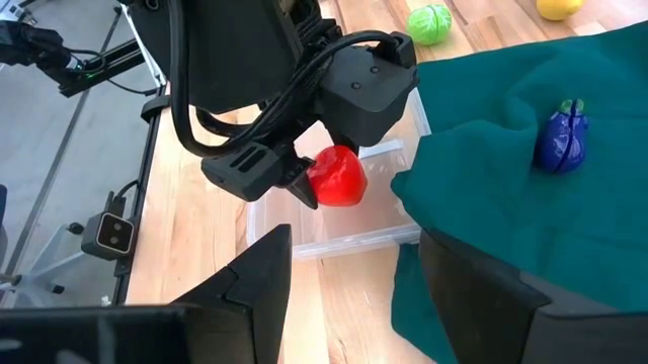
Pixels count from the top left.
Input: How far the fingers are from the teal-green cloth at (561, 223)?
Output: About 24.1 centimetres straight-line.
Input: What is the distance that the fingertips are from the red tomato?
Output: 18.2 centimetres away.
